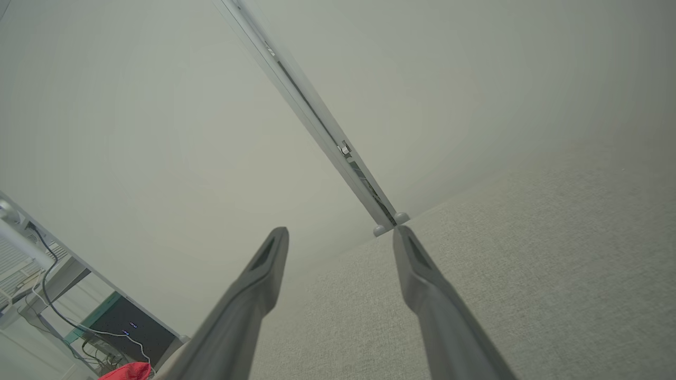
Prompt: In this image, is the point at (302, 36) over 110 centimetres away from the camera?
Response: no

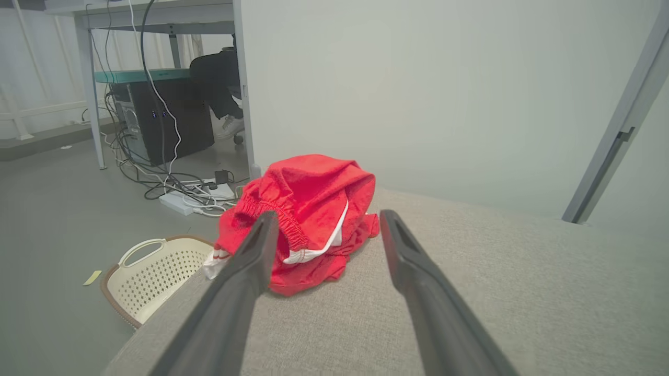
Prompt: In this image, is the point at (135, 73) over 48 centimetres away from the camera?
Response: yes

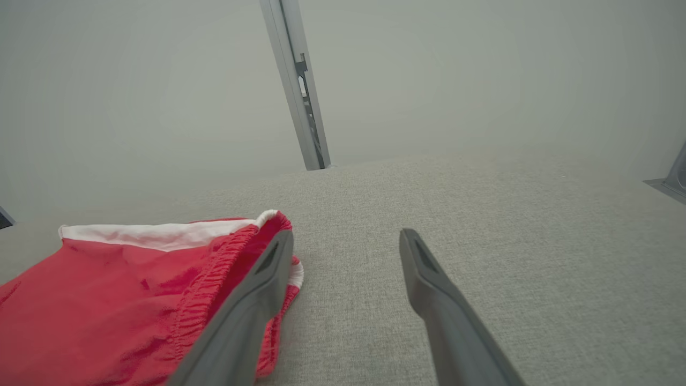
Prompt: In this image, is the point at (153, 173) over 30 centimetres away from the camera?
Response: yes

